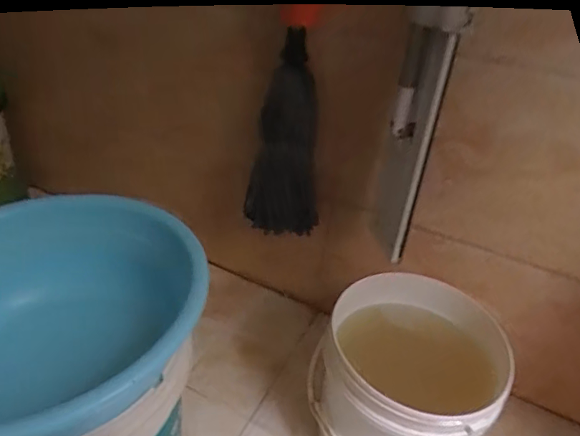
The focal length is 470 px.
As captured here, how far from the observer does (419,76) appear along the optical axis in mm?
658

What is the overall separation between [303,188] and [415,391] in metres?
0.392

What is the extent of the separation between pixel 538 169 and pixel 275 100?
1.427ft

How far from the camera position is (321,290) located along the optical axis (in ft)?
4.020

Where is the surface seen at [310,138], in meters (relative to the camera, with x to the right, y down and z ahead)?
(0.035, -0.136, 0.803)

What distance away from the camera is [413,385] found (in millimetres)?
697

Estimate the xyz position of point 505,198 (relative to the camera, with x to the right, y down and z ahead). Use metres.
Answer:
(0.354, -0.032, 0.772)

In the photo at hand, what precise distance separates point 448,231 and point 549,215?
0.521 ft

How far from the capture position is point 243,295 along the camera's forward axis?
42.03 inches

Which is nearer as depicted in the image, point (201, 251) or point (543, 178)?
point (201, 251)

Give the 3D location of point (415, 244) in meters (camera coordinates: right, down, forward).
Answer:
(0.230, 0.048, 0.863)

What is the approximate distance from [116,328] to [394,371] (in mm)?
399

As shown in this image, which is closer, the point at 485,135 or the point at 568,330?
the point at 485,135

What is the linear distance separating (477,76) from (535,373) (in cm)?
58.5

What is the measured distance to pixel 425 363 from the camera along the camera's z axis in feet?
2.310

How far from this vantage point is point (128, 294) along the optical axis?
2.024ft

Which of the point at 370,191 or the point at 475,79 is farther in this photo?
the point at 370,191

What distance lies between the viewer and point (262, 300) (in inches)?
42.20

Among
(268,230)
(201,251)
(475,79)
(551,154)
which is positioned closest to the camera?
(201,251)

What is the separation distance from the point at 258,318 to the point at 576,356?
1.998 ft

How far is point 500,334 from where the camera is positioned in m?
0.698

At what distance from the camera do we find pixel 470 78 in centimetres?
63.1

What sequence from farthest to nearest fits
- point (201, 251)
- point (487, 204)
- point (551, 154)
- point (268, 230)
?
point (268, 230) > point (487, 204) > point (551, 154) > point (201, 251)
